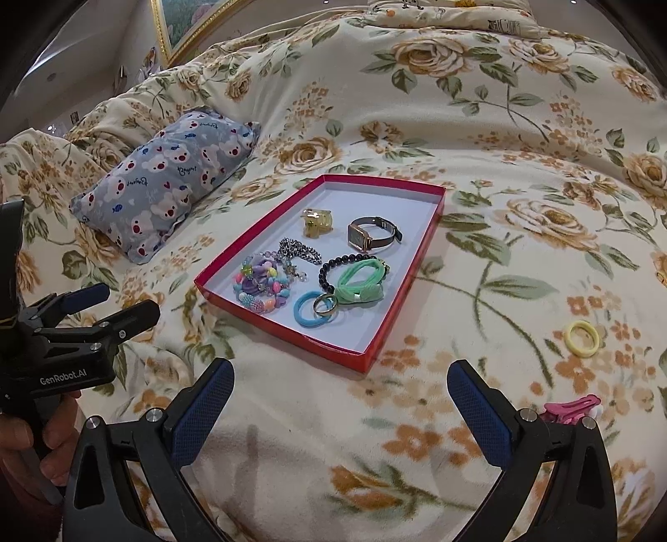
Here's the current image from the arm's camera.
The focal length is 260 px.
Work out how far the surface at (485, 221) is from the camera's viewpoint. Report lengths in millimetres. 289 mm
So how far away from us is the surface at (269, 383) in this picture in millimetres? 188 mm
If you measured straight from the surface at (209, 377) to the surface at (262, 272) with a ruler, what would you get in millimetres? 188 mm
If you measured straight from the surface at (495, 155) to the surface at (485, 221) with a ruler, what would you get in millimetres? 249 mm
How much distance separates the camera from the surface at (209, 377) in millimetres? 89 mm
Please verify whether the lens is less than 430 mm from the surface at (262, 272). yes
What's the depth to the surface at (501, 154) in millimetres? 396 mm
